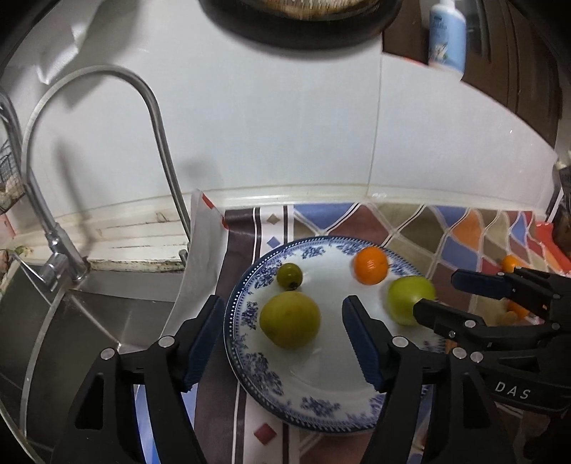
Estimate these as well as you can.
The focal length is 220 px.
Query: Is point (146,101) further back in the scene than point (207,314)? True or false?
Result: True.
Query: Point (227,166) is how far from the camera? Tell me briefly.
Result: Approximately 26.3 cm.
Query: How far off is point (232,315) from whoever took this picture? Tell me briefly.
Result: Estimated at 19.2 cm.
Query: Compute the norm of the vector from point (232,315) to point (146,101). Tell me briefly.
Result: Roughly 20.1 cm.
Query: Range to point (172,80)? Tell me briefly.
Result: Close to 18.0 cm.
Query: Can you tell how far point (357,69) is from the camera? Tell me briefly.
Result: That's 18.1 cm.
